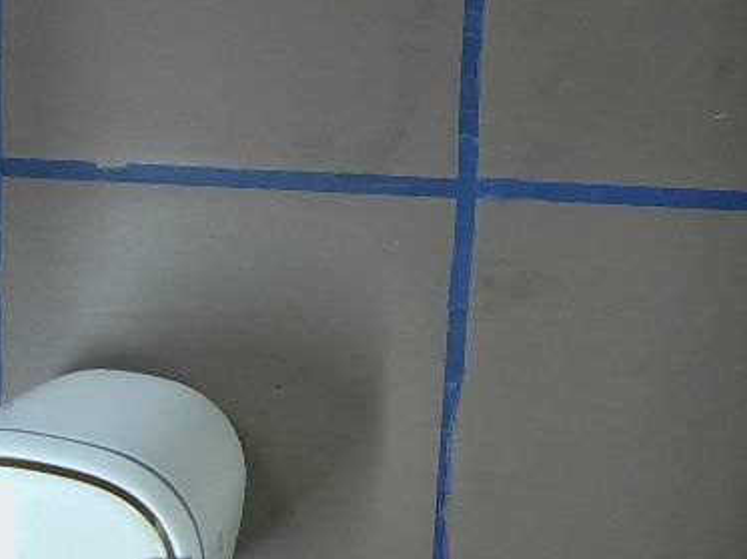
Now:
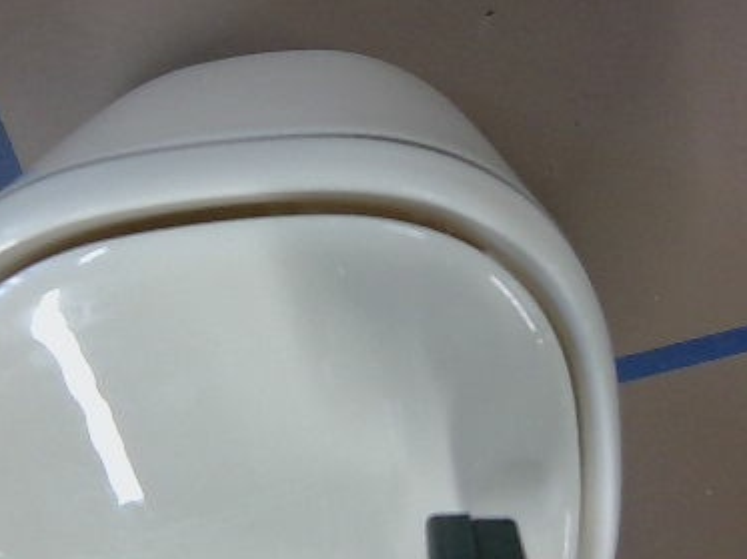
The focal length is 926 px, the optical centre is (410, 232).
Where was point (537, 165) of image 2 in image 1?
[284, 477]
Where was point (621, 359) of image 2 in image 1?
out of view
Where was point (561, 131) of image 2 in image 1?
[302, 462]
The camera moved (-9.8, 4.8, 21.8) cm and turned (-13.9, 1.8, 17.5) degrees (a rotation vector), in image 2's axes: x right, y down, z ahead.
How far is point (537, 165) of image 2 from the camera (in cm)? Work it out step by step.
Match in image 1: (284, 477)
Lens distortion: small
Without the rotation = (284, 477) rotated by (13.9, -1.8, -17.5) degrees = (303, 280)
Disparity in x = 303 - 537 = -234 px
Pixels from centre = 303 - 410 = -107 px
Depth = (focal length * move right - pixels from centre * move ahead) / disparity = (926 * (-9.8) - (-107) * 21.8) / (-234) = (-9074.8 - (-2332.6)) / (-234) = -6742.2 / (-234) = 28.8 cm
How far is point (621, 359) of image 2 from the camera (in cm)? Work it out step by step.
Match in image 1: out of view, so can't triangulate
Estimated depth ≈ 31.6 cm
